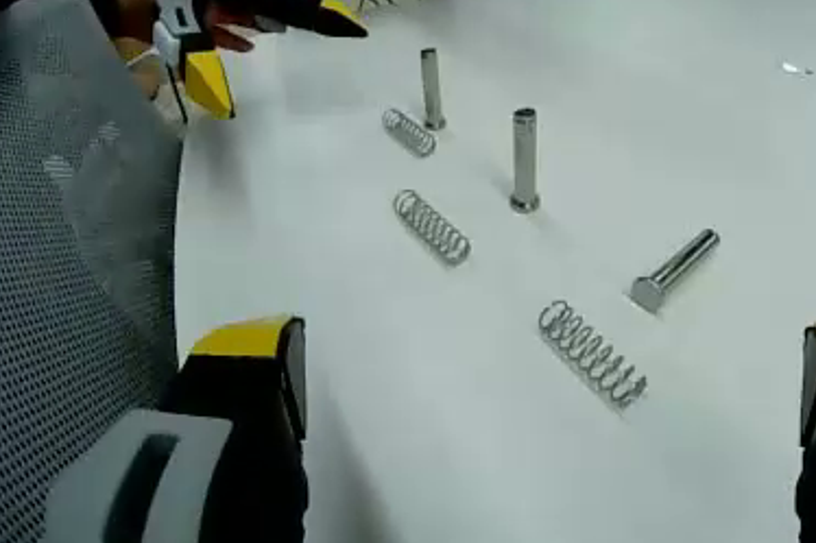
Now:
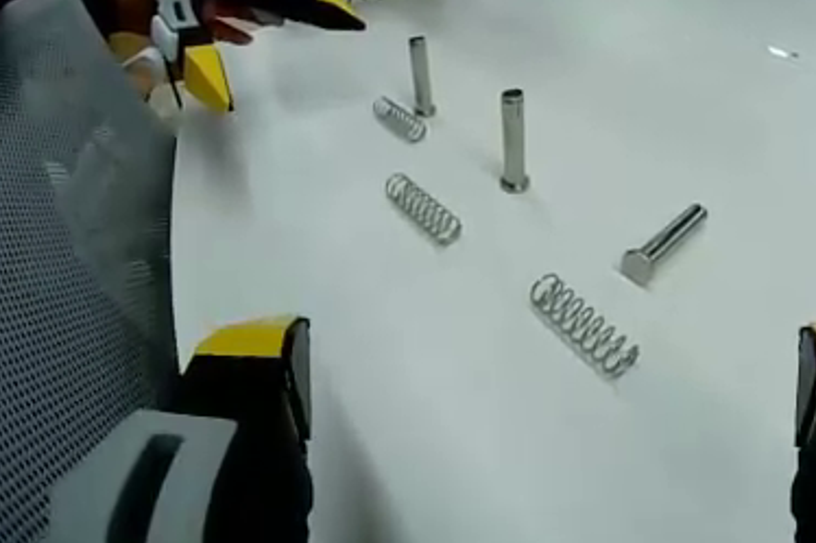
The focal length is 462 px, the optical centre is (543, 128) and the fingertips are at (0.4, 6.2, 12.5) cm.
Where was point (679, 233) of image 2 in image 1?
[691, 260]
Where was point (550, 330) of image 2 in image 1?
[558, 357]
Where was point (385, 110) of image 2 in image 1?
[394, 121]
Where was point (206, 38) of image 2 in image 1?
[207, 44]
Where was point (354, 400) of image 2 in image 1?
[352, 404]
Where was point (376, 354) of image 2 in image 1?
[380, 373]
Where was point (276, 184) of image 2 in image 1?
[278, 193]
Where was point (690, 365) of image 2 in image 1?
[698, 393]
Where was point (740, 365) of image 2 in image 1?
[748, 395]
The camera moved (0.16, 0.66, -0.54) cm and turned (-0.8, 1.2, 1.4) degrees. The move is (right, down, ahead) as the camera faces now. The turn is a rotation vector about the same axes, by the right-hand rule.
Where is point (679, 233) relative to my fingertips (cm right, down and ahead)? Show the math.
Match in image 1: (691, 260)
Lens distortion: too large to triangulate
Depth ≈ 21.9 cm
Right of the camera ≈ 6.8 cm
Down from the camera ≈ 5.2 cm
Offset = (right, down, depth) − fingertips = (6.8, 5.2, 21.9) − (0.4, 6.2, 12.5) = (6.4, -1.0, 9.4) cm
Is that point where the fingertips would close? no
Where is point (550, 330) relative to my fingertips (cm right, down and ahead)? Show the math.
Match in image 1: (558, 357)
Lens distortion: too large to triangulate
Depth ≈ 17.9 cm
Right of the camera ≈ 0.3 cm
Down from the camera ≈ 8.4 cm
Offset = (right, down, depth) − fingertips = (0.3, 8.4, 17.9) − (0.4, 6.2, 12.5) = (-0.1, 2.2, 5.4) cm
Is that point where the fingertips would close? no
